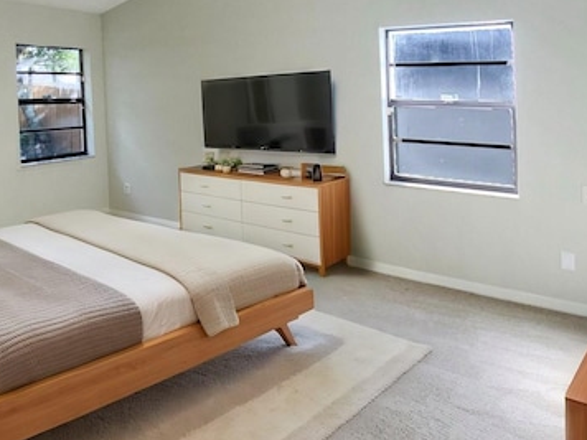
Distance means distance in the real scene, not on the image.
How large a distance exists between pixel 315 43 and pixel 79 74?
3033 mm

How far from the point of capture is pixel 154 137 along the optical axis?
20.6 ft

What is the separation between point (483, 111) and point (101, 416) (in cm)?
324

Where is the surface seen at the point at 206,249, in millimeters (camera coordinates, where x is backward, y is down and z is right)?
(-3203, 164, -480)

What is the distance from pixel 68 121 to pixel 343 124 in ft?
10.9

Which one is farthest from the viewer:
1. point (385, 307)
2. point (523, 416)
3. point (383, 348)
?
point (385, 307)

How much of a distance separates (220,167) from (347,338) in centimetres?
248

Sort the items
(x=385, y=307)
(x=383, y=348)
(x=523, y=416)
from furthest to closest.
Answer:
(x=385, y=307) → (x=383, y=348) → (x=523, y=416)

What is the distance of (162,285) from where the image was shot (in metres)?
2.67

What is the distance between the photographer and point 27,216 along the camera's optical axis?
588 cm

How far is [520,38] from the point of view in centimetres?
399

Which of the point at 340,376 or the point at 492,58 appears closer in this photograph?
the point at 340,376

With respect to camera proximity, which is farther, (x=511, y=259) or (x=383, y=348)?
(x=511, y=259)

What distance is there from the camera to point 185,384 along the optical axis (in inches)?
112

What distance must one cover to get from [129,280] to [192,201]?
2.94 meters

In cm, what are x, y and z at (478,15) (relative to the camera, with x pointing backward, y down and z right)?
(-412, -130, 116)

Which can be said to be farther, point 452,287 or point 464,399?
point 452,287

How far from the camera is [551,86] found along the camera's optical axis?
12.9ft

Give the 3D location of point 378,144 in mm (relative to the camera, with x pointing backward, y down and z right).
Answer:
(-4695, -568, 618)

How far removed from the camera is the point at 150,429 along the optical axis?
2.45 metres

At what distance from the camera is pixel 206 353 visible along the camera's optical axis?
8.90ft

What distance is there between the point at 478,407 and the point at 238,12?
13.0 feet

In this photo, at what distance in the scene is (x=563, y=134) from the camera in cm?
392
